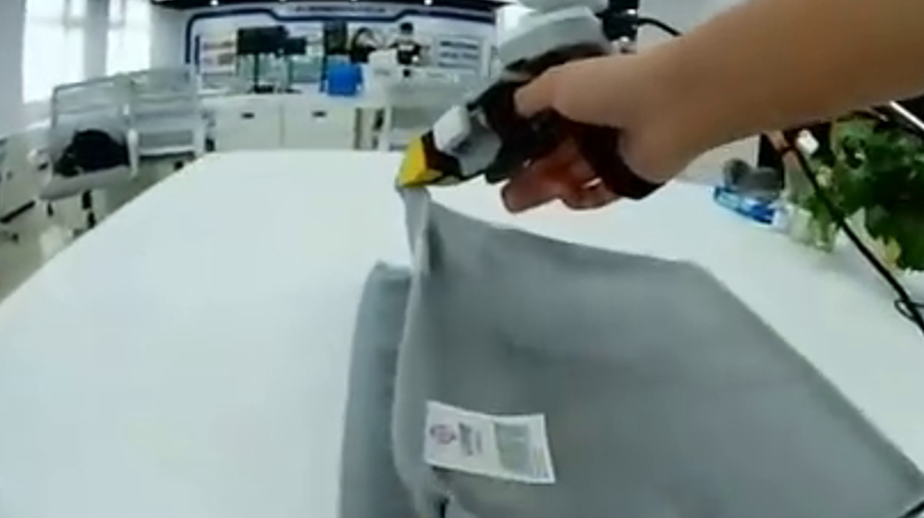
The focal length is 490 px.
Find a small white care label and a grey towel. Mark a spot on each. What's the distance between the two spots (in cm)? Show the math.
Small white care label: at (473, 441), depth ≈ 23.1 cm
Grey towel: at (711, 468), depth ≈ 23.6 cm
Gap in the image plane ≈ 13.3 cm
Depth gap = 23.6 − 23.1 = 0.5 cm
Total distance = √(gap in the image plane² + depth gap²) = √(13.3² + 0.5²) = 13.3 cm
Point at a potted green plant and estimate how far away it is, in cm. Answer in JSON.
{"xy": [870, 175], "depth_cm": 59.9}
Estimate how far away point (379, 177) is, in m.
0.782
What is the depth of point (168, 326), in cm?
30.3
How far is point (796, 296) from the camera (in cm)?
51.8
